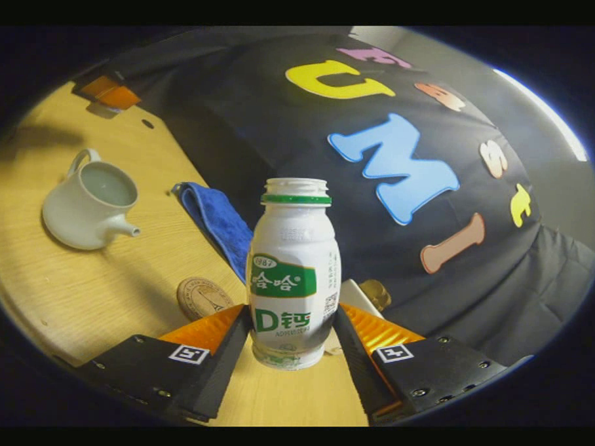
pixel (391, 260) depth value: 21.1 inches
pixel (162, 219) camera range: 9.0 inches
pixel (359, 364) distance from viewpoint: 2.7 inches
